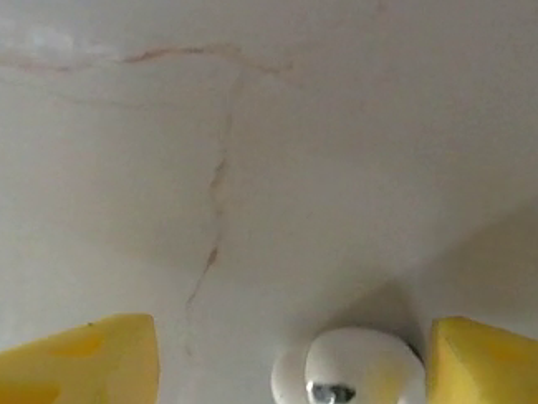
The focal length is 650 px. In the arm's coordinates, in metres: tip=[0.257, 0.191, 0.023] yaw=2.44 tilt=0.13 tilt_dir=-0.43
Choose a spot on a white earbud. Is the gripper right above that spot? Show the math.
White earbud: at (355, 381)
Where the gripper would land: (299, 299)
Gap right in the image ≈ 0.010 m
Gap up in the image ≈ -0.009 m
Image right, in the arm's axes = (cos(yaw), sin(yaw)) = (cos(2.44), sin(2.44)) = (-0.764, 0.645)
Image up, in the arm's axes = (-sin(yaw), cos(yaw)) = (-0.645, -0.764)
Move = gap right × image right + gap up × image up = 0.010 × (-0.764, 0.645) + (-0.009) × (-0.645, -0.764) = (-0.002, 0.013) m
Goal = tip + move = (0.257, 0.191) + (-0.002, 0.013) = (0.255, 0.204) m
Distance to move = √((-0.002)² + 0.013²) = 0.013 m
Lined up (within 0.02 m)? 0.013 < 0.02, so yes
